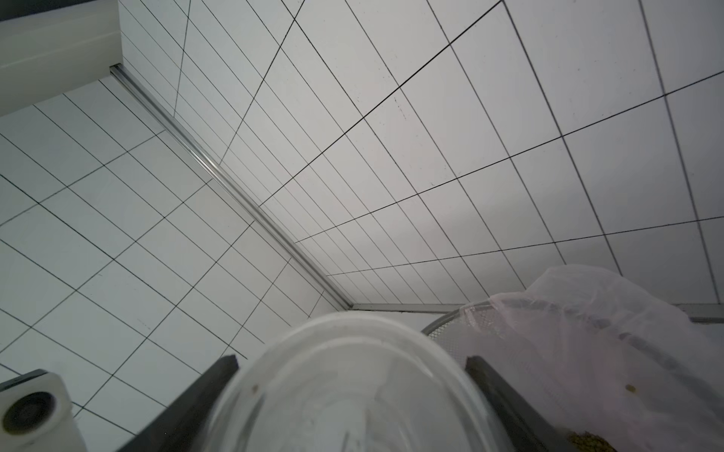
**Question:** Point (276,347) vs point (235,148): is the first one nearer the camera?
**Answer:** Yes

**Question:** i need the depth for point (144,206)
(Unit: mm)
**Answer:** 645 millimeters

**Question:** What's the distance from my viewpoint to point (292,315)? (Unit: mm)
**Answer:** 820 millimeters

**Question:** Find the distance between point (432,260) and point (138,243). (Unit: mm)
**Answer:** 706 millimeters

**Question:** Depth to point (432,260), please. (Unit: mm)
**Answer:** 569 millimeters

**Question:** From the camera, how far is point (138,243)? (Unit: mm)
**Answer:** 621 millimeters

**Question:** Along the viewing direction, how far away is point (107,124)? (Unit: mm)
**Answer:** 634 millimeters

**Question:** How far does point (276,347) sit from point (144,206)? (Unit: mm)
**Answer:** 762 millimeters

